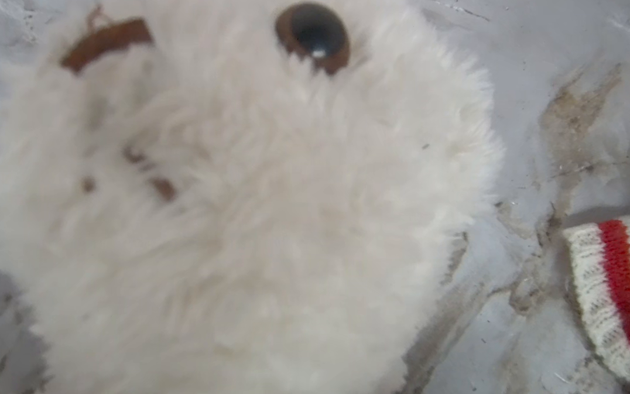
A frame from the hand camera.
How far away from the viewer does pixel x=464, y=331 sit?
16 cm
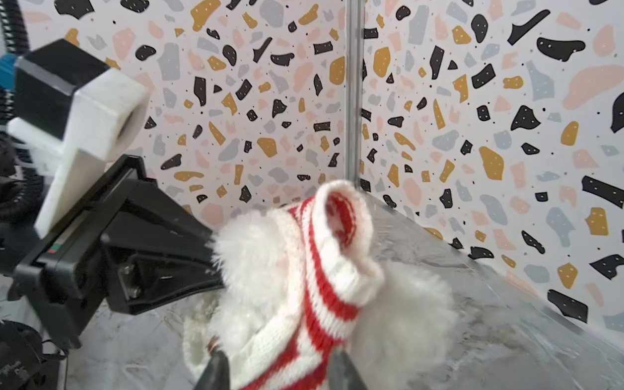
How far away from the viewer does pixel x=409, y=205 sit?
85 cm
